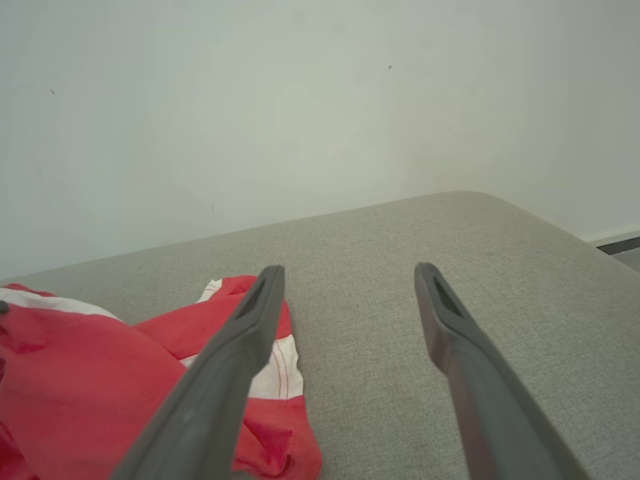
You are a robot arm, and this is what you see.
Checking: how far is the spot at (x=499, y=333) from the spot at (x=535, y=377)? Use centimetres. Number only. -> 4.5
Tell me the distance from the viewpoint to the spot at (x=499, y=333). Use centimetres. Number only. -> 24.5
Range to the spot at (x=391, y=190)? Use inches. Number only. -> 28.2
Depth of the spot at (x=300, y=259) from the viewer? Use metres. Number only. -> 0.390
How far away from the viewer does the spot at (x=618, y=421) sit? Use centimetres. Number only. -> 17.2
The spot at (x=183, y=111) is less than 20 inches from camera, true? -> Nope.
